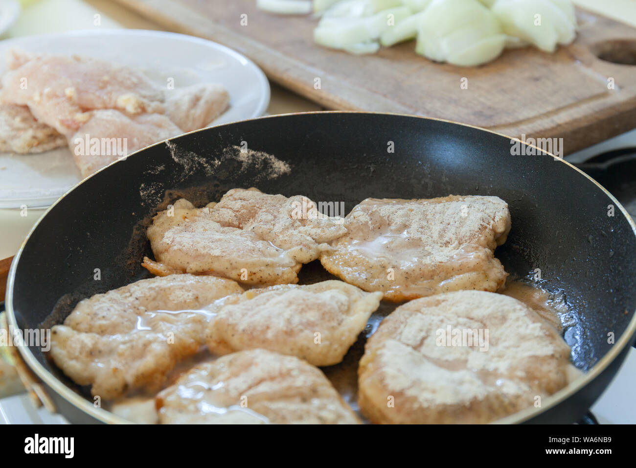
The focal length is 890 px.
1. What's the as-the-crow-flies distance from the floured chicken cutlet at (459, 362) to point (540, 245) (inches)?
About 3.9 inches.
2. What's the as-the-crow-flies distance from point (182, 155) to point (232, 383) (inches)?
About 5.9 inches.
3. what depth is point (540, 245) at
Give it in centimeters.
44.6 centimeters from the camera.
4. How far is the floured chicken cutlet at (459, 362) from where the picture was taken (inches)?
14.8 inches from the camera.
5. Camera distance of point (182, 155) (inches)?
It's roughly 18.5 inches from the lens.
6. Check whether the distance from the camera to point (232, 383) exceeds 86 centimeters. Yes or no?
no
